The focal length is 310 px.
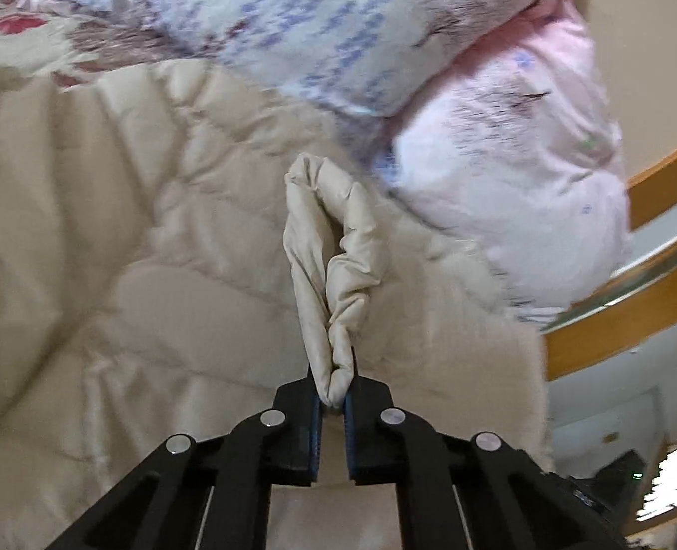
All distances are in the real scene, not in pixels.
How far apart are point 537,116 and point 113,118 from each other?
0.364 meters

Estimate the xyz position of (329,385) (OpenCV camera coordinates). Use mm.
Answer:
(-3, 38, 100)

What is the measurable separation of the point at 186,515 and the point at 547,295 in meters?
0.499

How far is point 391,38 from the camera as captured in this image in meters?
0.187

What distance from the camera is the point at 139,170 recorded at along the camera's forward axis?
4.51 inches

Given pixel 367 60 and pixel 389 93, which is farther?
pixel 389 93

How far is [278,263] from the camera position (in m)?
0.153

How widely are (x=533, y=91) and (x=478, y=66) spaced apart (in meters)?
0.065

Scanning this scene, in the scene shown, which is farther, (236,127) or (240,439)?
(236,127)

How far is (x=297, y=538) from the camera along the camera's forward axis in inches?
3.60

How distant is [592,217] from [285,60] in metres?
0.424

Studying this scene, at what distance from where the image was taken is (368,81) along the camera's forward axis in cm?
21.8

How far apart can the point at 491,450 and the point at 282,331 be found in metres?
0.102

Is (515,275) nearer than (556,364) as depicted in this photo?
Yes

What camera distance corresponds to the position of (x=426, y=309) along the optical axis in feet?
0.803

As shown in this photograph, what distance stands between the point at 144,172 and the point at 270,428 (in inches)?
4.79

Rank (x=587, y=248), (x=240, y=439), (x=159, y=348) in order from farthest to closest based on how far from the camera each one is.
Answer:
(x=587, y=248), (x=159, y=348), (x=240, y=439)

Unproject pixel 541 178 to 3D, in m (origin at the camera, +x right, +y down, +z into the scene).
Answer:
(0.233, -0.111, 0.283)

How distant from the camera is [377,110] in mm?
245

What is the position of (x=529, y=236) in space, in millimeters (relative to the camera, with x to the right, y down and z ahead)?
(230, -48, 317)

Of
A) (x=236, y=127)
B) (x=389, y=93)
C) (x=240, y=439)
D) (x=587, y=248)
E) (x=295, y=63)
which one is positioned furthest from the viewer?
(x=587, y=248)

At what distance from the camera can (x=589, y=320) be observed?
127.1cm

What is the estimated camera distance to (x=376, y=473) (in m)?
0.068
